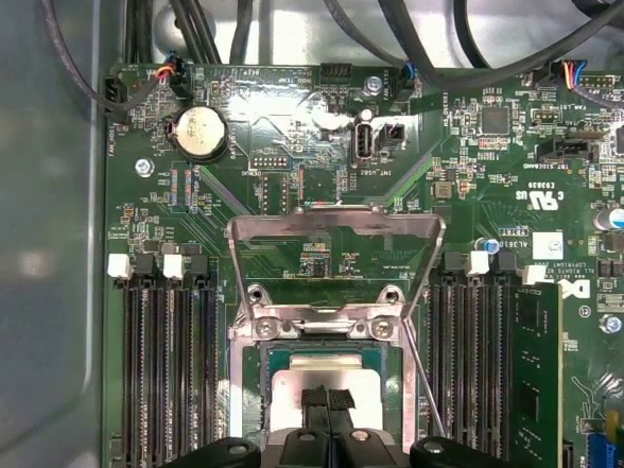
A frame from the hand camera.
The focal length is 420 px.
- Please tell me the depth of the green motherboard seen at (282,167) as seen from the camera. Tell me briefly.
- Roughly 7.0 in from the viewpoint.
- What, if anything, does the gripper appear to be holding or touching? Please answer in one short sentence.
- The gripper appears to be at the silver-topped processor in the open socket, either holding or touching it.
- How far away from the viewer does point (364,115) sit? Answer in a sentence.
- That's 6.6 in.
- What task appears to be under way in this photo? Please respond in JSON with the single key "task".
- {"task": "installing or removing a computer processor"}
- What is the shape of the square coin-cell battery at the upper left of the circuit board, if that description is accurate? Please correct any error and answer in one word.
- Round
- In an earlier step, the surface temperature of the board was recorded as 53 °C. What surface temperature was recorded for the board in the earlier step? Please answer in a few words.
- It was 53 °C.
